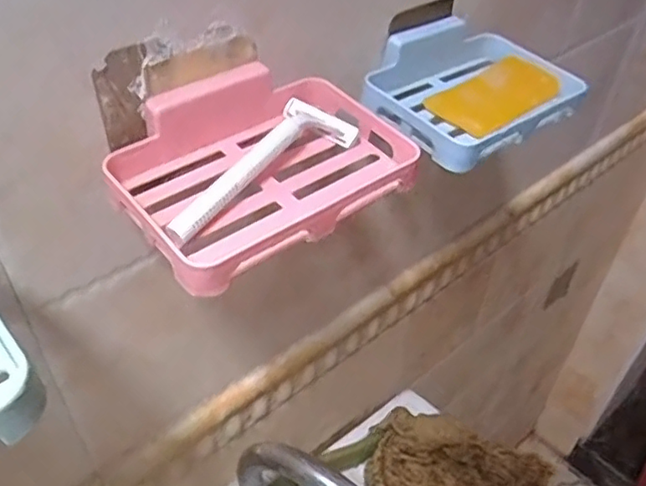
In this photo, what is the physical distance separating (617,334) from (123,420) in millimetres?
1031

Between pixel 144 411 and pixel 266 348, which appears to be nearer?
pixel 144 411

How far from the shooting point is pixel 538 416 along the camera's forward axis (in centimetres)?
134.2

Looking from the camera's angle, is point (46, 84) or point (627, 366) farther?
point (627, 366)

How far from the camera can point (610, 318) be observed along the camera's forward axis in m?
1.141

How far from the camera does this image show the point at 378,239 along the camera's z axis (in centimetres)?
47.0

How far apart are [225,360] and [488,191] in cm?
28.4

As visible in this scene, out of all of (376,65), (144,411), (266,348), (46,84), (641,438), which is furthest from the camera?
(641,438)

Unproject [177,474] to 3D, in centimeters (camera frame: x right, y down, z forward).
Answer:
(-10.4, 16.6, 43.9)

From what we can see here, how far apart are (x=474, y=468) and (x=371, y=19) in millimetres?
418

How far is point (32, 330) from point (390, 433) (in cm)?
38.4

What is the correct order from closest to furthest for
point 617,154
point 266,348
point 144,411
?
point 144,411 < point 266,348 < point 617,154

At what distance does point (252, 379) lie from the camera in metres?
0.448

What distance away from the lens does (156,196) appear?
0.266 metres

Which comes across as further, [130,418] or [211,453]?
[211,453]

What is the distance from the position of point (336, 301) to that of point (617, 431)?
3.760ft

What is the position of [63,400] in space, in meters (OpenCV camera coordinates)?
(-0.141, 0.085, 0.332)

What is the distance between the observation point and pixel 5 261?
0.264m

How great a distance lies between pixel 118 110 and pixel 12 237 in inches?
2.75

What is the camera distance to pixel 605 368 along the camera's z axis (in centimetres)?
120.6

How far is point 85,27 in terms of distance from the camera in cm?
23.1

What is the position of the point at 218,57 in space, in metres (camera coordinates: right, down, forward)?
(-0.047, -0.084, 0.278)

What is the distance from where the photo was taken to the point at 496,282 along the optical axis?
28.26 inches
